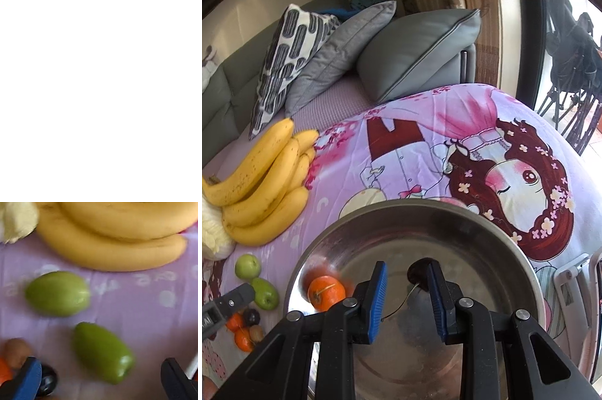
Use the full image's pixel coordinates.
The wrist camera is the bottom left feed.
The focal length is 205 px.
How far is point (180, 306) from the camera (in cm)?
19.4
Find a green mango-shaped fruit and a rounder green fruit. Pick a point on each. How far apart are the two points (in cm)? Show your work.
Green mango-shaped fruit: at (102, 357), depth: about 14.6 cm
Rounder green fruit: at (57, 293), depth: about 15.7 cm
Offset in the image plane: about 5.8 cm
Depth offset = 15.7 - 14.6 = 1.1 cm
Total distance = sqrt(offset in the image plane^2 + depth offset^2) = sqrt(5.8^2 + 1.1^2) = 5.9 cm
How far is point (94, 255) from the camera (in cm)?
18.1
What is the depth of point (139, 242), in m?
0.178
